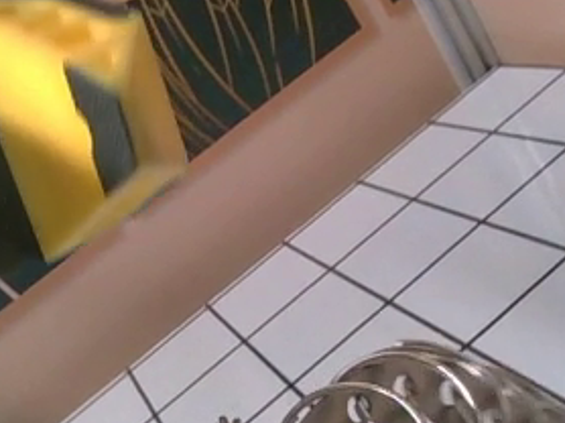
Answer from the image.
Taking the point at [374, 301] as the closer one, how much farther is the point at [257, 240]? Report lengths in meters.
0.228
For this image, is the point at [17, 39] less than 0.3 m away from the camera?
Yes
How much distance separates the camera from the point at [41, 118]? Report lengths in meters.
0.151
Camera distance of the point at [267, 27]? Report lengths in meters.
0.833
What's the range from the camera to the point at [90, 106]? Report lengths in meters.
0.135
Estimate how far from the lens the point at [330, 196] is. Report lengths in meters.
0.888
